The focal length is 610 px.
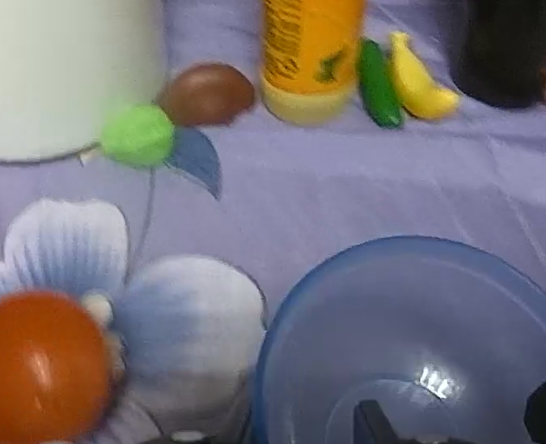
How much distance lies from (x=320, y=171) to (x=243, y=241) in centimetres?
5.9

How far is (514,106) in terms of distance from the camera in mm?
348

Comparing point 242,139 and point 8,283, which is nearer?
point 8,283

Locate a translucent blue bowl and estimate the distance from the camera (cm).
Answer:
(429, 315), 17.2 cm

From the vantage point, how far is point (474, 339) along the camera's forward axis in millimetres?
171

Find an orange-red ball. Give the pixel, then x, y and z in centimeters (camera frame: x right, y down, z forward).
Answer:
(28, 368), at (-9.8, 5.7, 22.1)

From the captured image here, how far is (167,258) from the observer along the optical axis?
27.5cm

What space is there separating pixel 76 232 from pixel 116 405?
3.70 inches

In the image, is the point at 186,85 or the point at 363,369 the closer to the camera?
the point at 363,369

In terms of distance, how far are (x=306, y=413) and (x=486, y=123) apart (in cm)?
24.2

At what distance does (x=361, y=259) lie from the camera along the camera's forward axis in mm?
166

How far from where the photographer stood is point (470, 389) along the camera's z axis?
0.557 feet

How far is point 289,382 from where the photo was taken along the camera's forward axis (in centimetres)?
15.1

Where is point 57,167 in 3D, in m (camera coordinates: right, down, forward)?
(-0.117, -0.031, 0.312)

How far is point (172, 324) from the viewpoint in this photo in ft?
0.830

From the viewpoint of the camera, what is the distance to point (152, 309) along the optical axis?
25.8 centimetres

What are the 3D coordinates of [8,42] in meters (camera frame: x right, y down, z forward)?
(-0.128, -0.088, 0.264)

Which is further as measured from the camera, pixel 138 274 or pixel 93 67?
pixel 93 67

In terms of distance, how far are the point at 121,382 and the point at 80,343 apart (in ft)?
0.096
